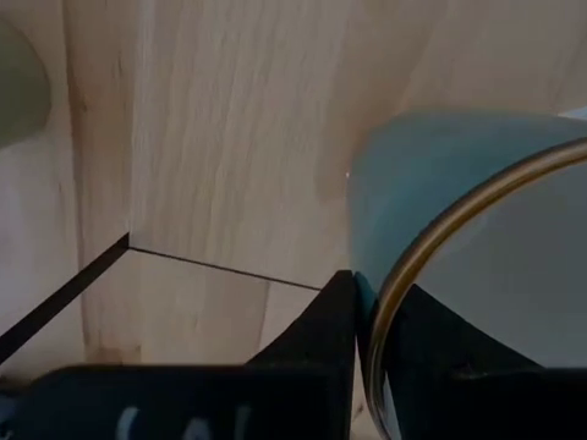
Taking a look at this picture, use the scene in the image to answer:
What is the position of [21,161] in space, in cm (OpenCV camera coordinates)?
(-17.6, -3.8, 27.6)

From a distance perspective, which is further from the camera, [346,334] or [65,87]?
[65,87]

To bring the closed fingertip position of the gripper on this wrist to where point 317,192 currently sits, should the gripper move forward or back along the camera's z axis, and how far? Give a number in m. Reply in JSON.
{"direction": "forward", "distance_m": 0.117}

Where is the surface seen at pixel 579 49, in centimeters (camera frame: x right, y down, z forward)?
(14.2, -8.5, 18.3)

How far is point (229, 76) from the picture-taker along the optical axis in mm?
204

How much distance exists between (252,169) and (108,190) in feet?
0.375

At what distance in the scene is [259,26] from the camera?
19.2cm

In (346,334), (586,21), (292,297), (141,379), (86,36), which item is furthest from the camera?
(292,297)

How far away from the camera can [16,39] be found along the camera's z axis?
0.235 metres

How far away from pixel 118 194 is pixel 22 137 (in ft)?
0.198

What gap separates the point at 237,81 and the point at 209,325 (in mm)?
192

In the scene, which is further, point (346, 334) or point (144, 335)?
point (144, 335)

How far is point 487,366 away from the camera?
0.056m

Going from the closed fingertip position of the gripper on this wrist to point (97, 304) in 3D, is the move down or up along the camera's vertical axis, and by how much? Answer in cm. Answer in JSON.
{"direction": "down", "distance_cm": 4.5}

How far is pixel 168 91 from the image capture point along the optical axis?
210 millimetres

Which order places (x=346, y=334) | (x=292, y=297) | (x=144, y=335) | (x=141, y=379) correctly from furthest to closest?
1. (x=144, y=335)
2. (x=292, y=297)
3. (x=346, y=334)
4. (x=141, y=379)

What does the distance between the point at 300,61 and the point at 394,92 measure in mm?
49

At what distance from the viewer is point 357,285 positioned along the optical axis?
0.324 feet

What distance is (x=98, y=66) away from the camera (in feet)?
0.804

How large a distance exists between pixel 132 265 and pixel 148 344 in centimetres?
7.2

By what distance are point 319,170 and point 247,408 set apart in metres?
0.190

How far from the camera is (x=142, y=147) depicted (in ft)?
0.735

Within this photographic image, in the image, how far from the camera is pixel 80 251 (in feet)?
0.980

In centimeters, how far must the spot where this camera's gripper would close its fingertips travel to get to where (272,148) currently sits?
12.8

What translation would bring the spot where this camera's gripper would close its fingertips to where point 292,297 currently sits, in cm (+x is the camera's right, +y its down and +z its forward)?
(-2.2, 3.7, 18.7)

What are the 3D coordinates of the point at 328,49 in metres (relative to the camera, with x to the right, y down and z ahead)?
(0.017, -0.082, 0.190)
